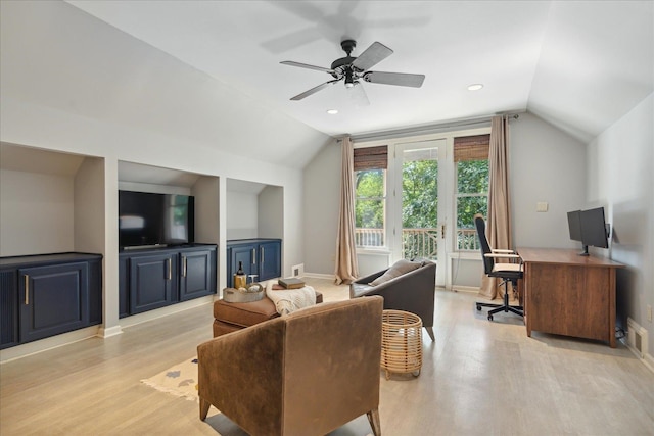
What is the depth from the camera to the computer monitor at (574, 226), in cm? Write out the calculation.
Edge pixels: (573, 211), (575, 241)
Real size across the view ≈ 36.8 cm
Size in the image = √((575 − 573)² + (241 − 211)²) = 30 px
Focal length ≈ 330 px
Depth = focal length × real size ÷ size in the image = 330 × 36.8 ÷ 30 = 404.8 cm
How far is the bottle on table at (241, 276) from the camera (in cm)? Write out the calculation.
Edge pixels: (240, 261), (240, 288)
Real size across the view ≈ 25.0 cm
Size in the image = 288 − 261 = 27 px
Depth = focal length × real size ÷ size in the image = 330 × 25.0 ÷ 27 = 305.6 cm
